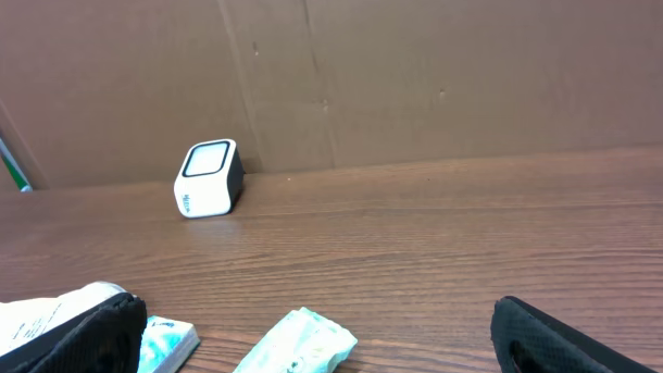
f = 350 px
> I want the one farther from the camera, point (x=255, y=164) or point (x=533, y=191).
Given point (x=255, y=164) and point (x=533, y=191), the farther one from the lens is point (x=255, y=164).
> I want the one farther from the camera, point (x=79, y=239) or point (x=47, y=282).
Given point (x=79, y=239) and point (x=47, y=282), the farther one from the lens is point (x=79, y=239).
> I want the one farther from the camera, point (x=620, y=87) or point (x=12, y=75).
Given point (x=620, y=87) and point (x=12, y=75), the farther one from the lens is point (x=12, y=75).
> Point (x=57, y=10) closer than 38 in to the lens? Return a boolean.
true
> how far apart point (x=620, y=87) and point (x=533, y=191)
Going straight from point (x=620, y=87) to point (x=533, y=191) covers 8.4 in.
